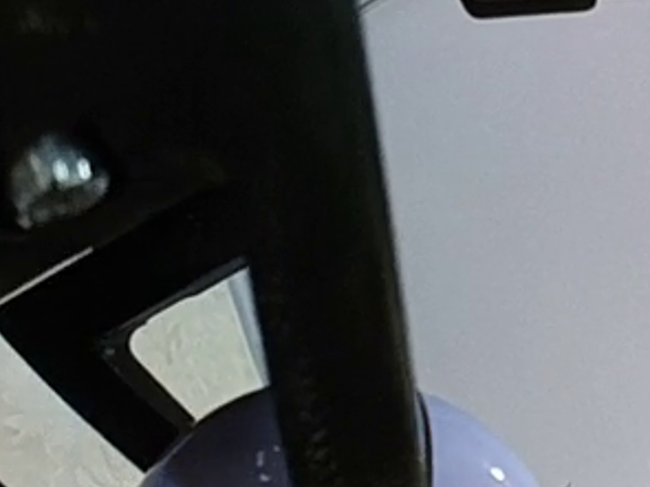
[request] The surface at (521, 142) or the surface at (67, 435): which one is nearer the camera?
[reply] surface at (67, 435)
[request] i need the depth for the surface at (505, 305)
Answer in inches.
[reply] 26.2
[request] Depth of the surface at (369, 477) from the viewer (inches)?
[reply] 1.9
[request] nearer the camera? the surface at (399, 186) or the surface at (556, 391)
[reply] surface at (556, 391)
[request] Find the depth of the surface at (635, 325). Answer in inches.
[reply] 23.8
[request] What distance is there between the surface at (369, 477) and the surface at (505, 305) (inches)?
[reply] 25.1
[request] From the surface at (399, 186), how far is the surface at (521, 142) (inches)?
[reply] 5.0
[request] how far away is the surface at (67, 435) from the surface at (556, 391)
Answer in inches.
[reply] 15.9
